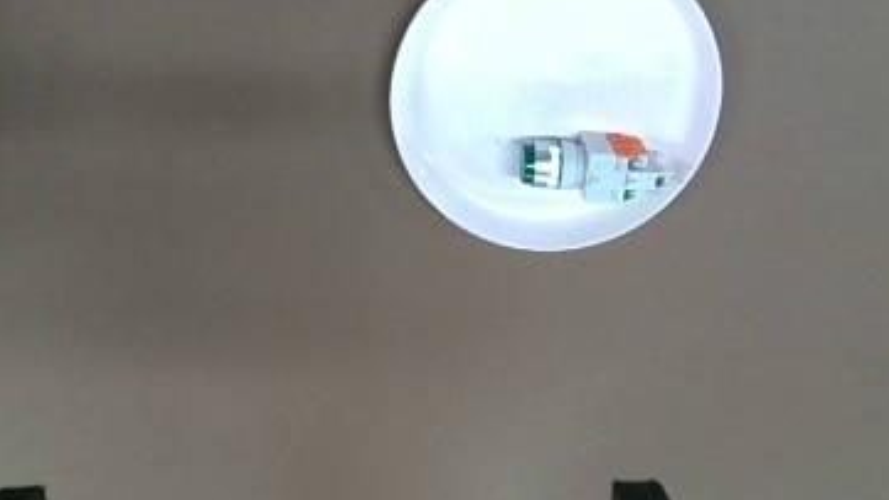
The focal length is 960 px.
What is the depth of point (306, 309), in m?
0.60
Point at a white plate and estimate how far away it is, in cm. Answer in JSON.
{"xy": [562, 33], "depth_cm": 53.4}
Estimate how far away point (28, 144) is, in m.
0.56
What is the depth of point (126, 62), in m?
0.55
